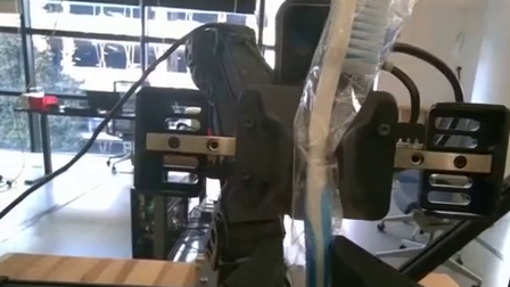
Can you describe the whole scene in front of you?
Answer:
A toothbrush in clear plastic stands upright close to the camera, in front of black mechanical parts with metal strips and cables. Behind it is a bright room with large windows, a pale floor and some office chairs. A striped wooden surface is visible at the lower left.
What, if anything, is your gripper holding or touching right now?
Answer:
A toothbrush in clear plastic wrapping.
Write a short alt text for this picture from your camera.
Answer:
A plastic-wrapped toothbrush held upright in front of black robotic hardware in a bright office.
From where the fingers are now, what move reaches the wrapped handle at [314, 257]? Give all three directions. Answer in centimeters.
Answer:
right: 0.1 centimeters; down: 0.1 centimeters; back: 0.5 centimeters
